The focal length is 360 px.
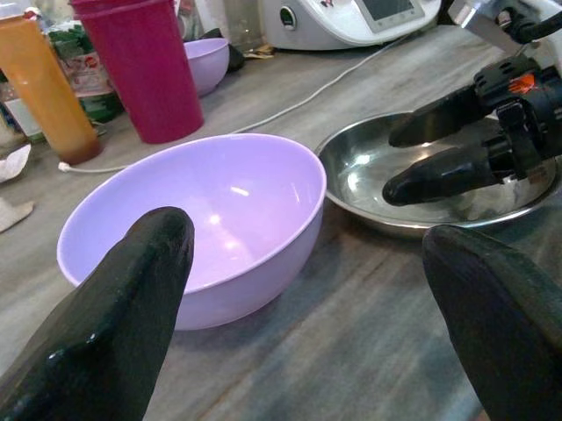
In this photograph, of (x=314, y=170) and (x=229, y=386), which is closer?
(x=229, y=386)

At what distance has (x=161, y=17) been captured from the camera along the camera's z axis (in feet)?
1.170

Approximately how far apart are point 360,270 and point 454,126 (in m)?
0.129

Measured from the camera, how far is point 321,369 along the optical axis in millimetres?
163

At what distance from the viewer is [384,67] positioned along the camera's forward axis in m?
0.484

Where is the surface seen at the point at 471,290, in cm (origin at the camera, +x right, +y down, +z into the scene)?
(4.1, 1.7, 7.6)

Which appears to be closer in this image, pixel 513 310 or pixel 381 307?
pixel 513 310

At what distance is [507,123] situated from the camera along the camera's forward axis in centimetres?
17.5

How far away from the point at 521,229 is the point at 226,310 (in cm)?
17.5

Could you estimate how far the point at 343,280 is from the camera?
20.2 cm

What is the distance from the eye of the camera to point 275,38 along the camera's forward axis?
0.660m

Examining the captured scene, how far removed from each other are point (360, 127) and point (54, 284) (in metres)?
0.253

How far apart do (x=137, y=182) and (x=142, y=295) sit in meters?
0.182

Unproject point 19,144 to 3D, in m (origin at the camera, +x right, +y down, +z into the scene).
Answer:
(-0.362, -0.090, 0.490)

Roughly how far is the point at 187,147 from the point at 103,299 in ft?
0.639

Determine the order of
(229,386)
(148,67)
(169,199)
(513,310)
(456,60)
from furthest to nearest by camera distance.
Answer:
1. (456,60)
2. (148,67)
3. (169,199)
4. (229,386)
5. (513,310)

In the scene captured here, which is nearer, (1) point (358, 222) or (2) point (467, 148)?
(2) point (467, 148)

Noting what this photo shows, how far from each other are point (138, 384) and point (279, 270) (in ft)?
0.303

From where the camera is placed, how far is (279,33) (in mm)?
640

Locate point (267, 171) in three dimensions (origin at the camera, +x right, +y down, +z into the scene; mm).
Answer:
(-9, -25, 234)

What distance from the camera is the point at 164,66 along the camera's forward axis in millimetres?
379

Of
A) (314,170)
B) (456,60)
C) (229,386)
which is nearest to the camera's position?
(229,386)

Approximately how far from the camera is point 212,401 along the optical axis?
161mm
